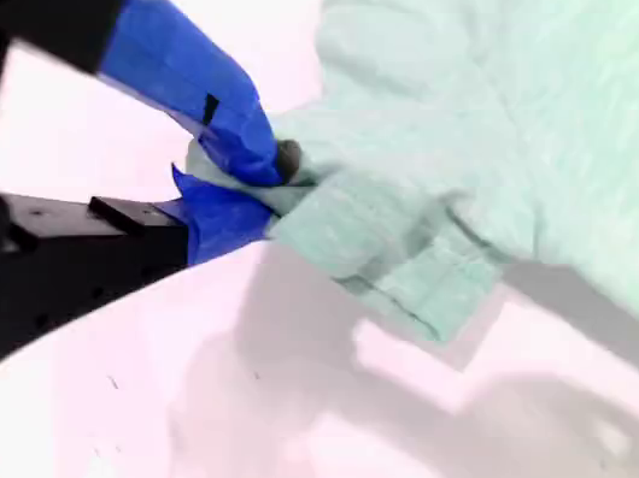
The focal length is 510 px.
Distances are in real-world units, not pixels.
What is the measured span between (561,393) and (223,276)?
13.1 cm

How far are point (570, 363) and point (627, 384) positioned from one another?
0.012 m

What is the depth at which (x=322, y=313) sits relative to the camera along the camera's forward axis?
6.96 inches

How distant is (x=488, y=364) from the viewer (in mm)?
138

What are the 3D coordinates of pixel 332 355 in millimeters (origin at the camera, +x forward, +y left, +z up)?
(172, -4, -42)

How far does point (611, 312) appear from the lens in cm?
12.1

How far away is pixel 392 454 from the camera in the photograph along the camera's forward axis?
6.02 inches

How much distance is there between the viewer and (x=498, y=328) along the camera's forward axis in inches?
5.42

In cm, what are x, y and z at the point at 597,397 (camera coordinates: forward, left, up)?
(12.1, -6.3, -3.9)

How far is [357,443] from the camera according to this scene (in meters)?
0.161

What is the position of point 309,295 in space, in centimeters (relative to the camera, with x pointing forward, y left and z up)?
(18.1, 0.4, -2.2)

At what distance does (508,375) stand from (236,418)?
0.341 feet

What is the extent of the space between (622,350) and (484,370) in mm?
33

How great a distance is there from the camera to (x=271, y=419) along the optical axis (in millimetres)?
184

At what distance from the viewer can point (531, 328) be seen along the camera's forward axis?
0.132 meters

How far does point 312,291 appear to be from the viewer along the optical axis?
18.1 centimetres
